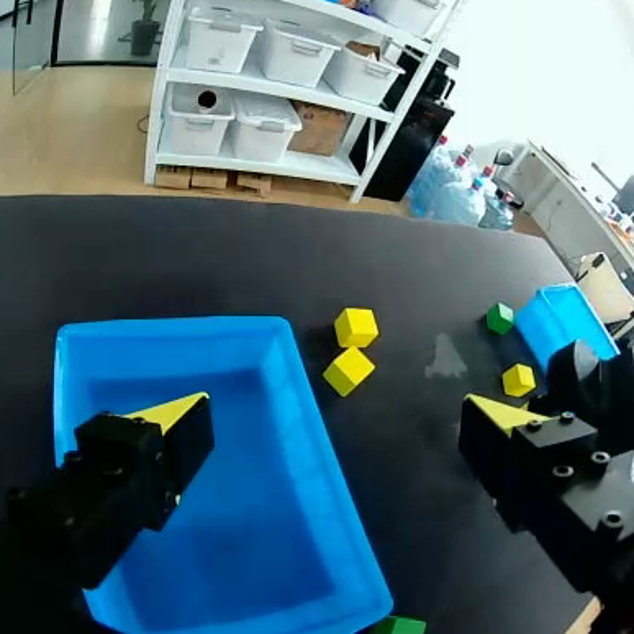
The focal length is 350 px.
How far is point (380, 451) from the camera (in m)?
0.282
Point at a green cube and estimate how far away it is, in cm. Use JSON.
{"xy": [500, 317], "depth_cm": 44.6}
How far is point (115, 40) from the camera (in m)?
1.893
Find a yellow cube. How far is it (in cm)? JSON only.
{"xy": [349, 366], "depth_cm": 30.0}
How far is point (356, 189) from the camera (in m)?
1.841
